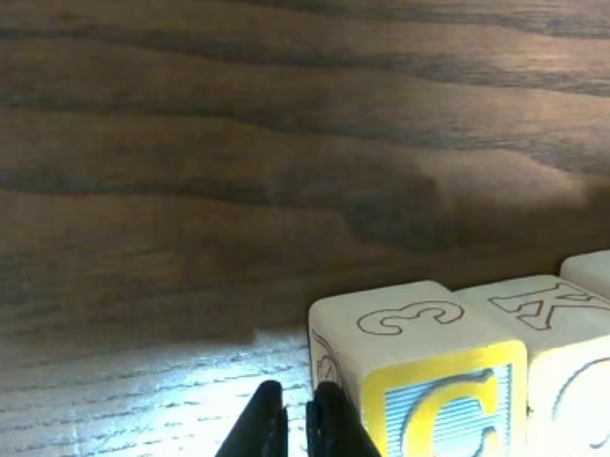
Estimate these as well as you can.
How far away does the point at (384, 309) sit from the point where this was shot? (Unit: centimetres) Just the number.
Answer:
10.2
From where this photo was taken, how far away is the point at (576, 449)? (Unit: centimetres) Just the number.
Answer:
9.5
Distance of the point at (443, 451) from the lens? (Unit: centimetres) Just the number.
Answer:
8.7
Find the distance between the point at (287, 228) and the camera. (Unit: centimetres) Just the number.
Answer:
10.6
How far into the scene is the point at (583, 221), counting from the camera? (Unit: centimetres) Just the number.
Answer:
12.3
I'm checking: the point at (483, 65) further than 4.7 cm from the camera?
Answer:
yes
What's the camera's distance to the point at (423, 334)? (Unit: centimetres) Just the number.
Answer:
9.0
